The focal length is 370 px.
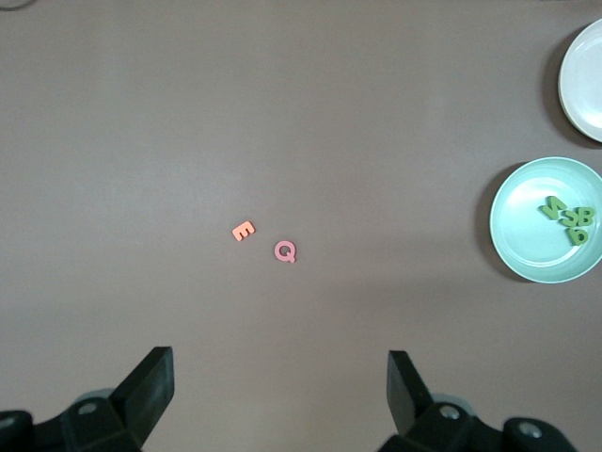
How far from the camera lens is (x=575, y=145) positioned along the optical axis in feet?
1.923

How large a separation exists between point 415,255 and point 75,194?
560mm

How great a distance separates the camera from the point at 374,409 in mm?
605

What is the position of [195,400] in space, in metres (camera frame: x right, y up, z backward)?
(-0.181, -0.284, -0.603)

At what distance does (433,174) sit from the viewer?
1.926ft

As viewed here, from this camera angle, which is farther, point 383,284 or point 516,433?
point 383,284

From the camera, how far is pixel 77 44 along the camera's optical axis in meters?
0.575

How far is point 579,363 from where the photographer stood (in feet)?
1.976

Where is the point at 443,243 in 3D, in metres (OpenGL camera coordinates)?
(0.227, -0.022, -0.592)

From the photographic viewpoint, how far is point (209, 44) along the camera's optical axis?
1.889 ft

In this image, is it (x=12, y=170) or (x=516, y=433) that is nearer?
(x=516, y=433)

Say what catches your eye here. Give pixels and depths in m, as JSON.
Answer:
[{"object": "green plate", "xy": [527, 227], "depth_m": 0.587}]

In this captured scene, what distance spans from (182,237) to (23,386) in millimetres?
366

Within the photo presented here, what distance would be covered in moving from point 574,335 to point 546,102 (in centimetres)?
38.6

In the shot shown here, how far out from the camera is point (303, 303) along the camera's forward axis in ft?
1.955

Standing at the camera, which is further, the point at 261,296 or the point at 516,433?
the point at 261,296

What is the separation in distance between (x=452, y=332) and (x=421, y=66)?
435mm

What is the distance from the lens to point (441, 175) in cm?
58.7
